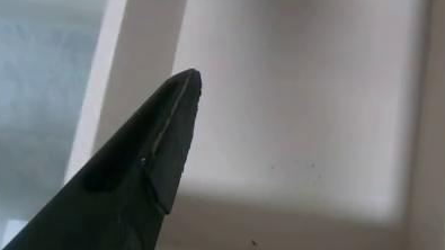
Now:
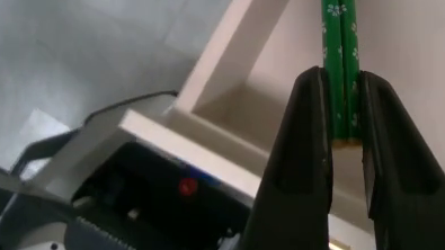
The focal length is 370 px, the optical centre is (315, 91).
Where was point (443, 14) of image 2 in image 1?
[330, 48]
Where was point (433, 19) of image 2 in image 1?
[321, 57]
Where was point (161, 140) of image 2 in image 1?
out of view
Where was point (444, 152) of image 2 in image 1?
[373, 193]
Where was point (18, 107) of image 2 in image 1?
out of view
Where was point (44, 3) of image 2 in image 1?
out of view
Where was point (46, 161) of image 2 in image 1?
out of view
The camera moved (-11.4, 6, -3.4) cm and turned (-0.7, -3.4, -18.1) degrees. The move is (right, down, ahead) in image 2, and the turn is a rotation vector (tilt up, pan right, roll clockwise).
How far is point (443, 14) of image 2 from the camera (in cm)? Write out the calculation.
In image 1: (330, 48)
Lens distortion: small
Without the rotation = (330, 48) rotated by (0.7, 3.4, 18.1) degrees = (365, 54)
Shift in x = 365 − 443 = -78 px
Pixels from centre = 365 − 315 = 50 px
Depth = (focal length × move right − pixels from centre × move ahead) / shift = (370 × (-11.4) − 50 × (-3.4)) / (-78) = (-4218 − (-170)) / (-78) = -4048 / (-78) = 51.9 cm
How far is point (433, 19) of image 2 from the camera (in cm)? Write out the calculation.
In image 1: (321, 57)
Lens distortion: small
Without the rotation = (321, 57) rotated by (0.7, 3.4, 18.1) degrees = (354, 59)
Shift in x = 354 − 433 = -79 px
Pixels from centre = 354 − 315 = 39 px
Depth = (focal length × move right − pixels from centre × move ahead) / shift = (370 × (-11.4) − 39 × (-3.4)) / (-79) = (-4218 − (-132.6)) / (-79) = -4085.4 / (-79) = 51.7 cm
